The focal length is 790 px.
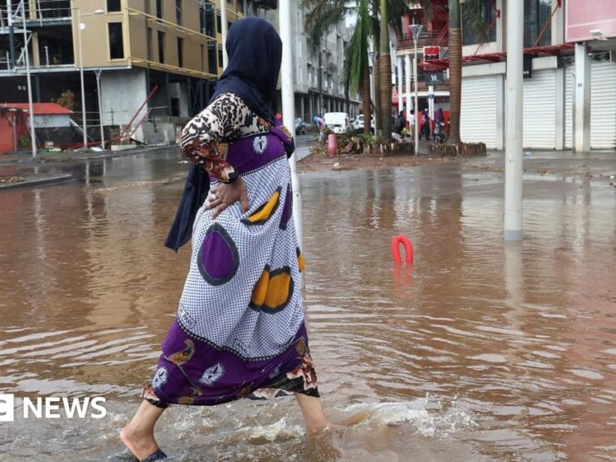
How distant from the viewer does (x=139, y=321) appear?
19.0ft

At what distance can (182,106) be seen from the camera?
2404 inches

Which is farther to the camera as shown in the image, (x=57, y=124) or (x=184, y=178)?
(x=57, y=124)

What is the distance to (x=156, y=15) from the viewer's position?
5345cm

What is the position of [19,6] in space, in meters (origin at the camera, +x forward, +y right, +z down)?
(49.20, -18.00, -14.05)

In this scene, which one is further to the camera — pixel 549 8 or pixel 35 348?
pixel 549 8

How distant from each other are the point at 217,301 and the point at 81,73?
44684 millimetres

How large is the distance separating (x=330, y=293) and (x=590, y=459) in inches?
140

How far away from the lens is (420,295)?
6364mm

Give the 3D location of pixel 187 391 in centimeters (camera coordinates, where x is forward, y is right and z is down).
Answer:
(322, -49, 65)

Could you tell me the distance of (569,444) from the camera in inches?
133

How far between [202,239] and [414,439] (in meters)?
1.31

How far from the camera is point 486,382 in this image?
423cm

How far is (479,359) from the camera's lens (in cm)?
462

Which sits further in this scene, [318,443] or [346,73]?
[346,73]

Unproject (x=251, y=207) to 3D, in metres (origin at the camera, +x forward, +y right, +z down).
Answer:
(3.19, -0.23, -0.10)

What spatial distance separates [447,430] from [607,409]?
0.83 meters

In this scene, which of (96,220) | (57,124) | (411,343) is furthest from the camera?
(57,124)

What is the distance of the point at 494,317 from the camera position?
5588mm

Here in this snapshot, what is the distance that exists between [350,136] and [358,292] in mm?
25379

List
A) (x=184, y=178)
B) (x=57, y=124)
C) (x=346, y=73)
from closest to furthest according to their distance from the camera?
(x=184, y=178) → (x=346, y=73) → (x=57, y=124)

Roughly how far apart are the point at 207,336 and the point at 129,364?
174 centimetres

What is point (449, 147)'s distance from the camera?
2634 cm
